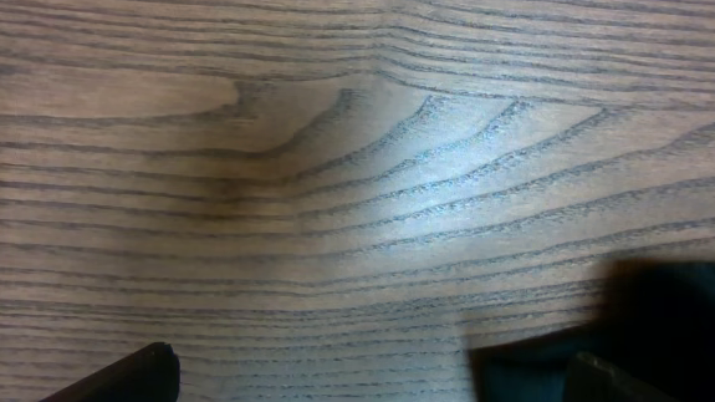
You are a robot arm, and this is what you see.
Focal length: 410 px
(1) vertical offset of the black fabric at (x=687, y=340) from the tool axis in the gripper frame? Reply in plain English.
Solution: It's 3.7 cm down.
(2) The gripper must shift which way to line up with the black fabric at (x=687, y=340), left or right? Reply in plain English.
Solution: Right, no doubt.
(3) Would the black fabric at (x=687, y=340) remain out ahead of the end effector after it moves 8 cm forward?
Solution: no
